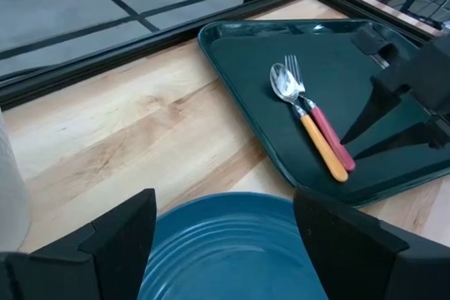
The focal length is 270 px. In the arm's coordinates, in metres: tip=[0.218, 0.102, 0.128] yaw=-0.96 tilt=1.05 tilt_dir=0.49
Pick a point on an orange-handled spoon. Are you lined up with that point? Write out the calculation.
Orange-handled spoon: at (321, 143)
Where the gripper would land if it went straight down: (177, 286)
Offset right in the picture ≈ 0.171 m
Offset up in the picture ≈ 0.169 m
Picture right, in the arm's axes = (cos(yaw), sin(yaw)) = (cos(-0.96), sin(-0.96)) = (0.574, -0.819)
Picture up, in the arm's axes = (-sin(yaw), cos(yaw)) = (0.819, 0.574)
Move = offset right * picture right + offset up * picture up = 0.171 * (0.574, -0.819) + 0.169 * (0.819, 0.574) = (0.237, -0.043) m
New position = tip + move = (0.218, 0.102) + (0.237, -0.043) = (0.455, 0.059) m
Length of the move = sqrt(0.237^2 + (-0.043)^2) = 0.241 m
Lined up (within 0.02 m)? 0.241 >= 0.02, so no
